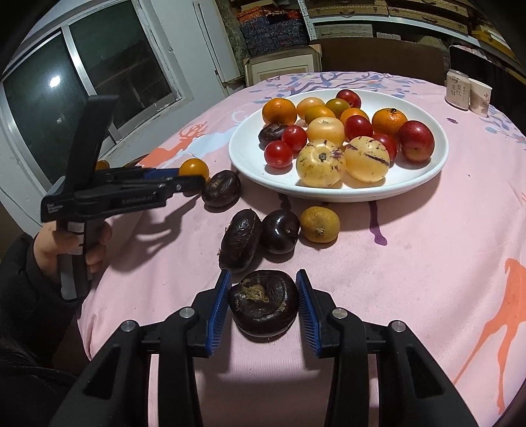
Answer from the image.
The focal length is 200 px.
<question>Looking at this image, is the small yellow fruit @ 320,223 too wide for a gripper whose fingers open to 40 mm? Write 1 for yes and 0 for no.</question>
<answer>0</answer>
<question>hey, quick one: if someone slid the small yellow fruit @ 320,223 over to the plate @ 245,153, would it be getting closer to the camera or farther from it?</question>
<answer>farther</answer>
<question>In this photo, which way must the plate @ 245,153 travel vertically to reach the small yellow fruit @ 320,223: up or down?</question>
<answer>down</answer>
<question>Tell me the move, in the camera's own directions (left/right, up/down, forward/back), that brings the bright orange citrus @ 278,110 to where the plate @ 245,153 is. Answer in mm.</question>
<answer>39 mm to the left, then 66 mm down, then 12 mm back</answer>
